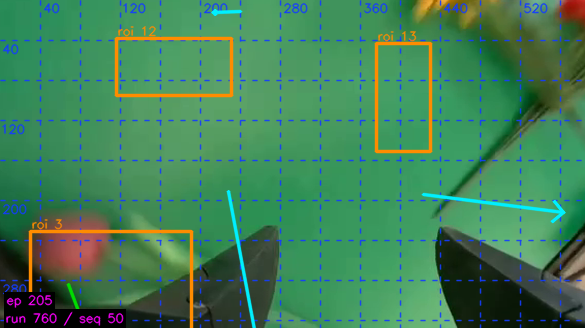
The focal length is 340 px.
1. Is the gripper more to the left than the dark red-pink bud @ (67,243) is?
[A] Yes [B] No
B
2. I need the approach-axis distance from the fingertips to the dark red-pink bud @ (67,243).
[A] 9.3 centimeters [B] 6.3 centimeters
A
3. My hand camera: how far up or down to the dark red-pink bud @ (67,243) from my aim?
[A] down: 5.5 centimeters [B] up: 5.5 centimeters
A
